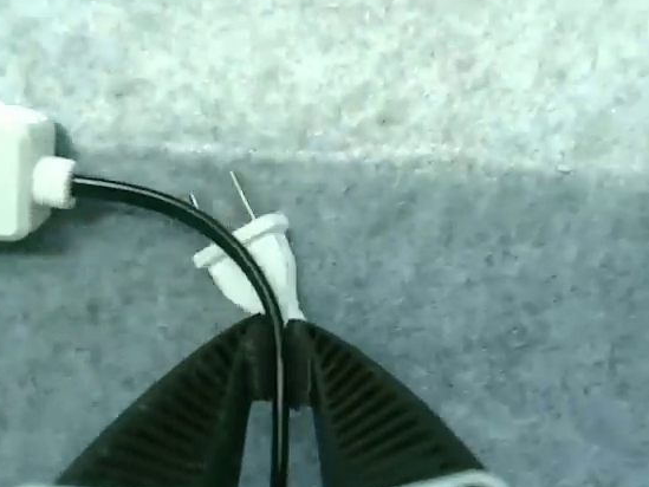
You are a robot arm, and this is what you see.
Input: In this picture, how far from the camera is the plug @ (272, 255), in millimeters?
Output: 144
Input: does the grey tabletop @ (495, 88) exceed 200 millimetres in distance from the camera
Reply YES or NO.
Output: NO
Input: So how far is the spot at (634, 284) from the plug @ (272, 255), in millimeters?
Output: 115
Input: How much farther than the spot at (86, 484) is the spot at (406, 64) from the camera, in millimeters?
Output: 64
